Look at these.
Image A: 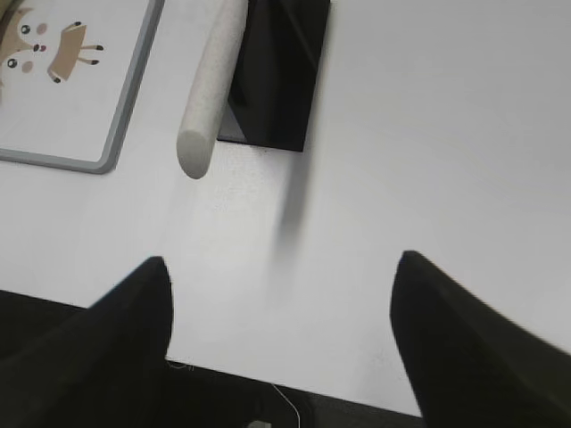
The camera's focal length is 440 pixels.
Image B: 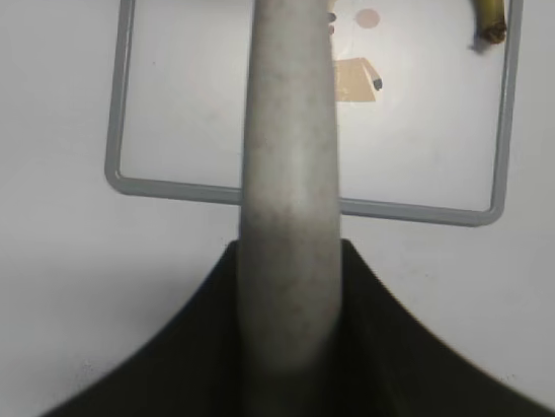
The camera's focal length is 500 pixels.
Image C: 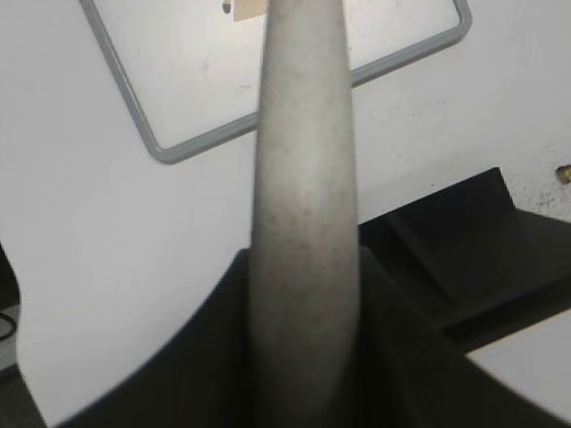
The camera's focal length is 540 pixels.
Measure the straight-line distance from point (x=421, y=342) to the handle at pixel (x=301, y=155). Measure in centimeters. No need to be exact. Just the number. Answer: 3
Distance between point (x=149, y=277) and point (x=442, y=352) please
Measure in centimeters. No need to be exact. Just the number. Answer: 31
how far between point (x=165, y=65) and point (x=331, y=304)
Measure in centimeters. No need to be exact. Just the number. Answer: 28
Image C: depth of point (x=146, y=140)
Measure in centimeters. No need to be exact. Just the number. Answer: 34
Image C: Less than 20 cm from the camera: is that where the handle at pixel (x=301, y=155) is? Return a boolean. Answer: true
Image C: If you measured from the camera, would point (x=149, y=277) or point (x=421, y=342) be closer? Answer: point (x=421, y=342)
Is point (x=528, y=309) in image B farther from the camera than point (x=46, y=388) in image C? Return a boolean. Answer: false
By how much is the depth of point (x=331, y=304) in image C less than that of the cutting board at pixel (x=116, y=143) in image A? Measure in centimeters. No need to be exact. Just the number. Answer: 30
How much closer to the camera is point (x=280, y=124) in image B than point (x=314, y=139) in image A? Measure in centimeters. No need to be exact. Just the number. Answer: 29
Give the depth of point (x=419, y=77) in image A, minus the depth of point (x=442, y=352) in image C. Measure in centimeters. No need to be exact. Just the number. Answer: 31
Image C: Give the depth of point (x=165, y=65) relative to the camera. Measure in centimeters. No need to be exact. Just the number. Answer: 34
